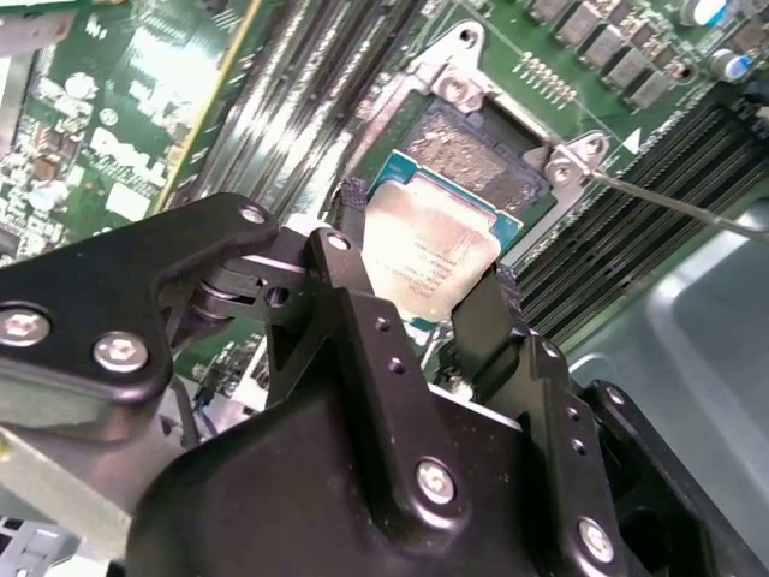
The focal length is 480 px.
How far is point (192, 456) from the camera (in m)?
0.060
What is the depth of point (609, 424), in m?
0.106
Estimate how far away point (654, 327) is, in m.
0.183
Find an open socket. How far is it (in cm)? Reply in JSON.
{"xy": [475, 149], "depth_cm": 15.8}
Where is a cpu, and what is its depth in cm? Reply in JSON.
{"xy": [421, 257], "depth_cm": 14.5}
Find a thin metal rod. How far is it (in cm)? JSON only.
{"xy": [673, 202], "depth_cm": 12.7}
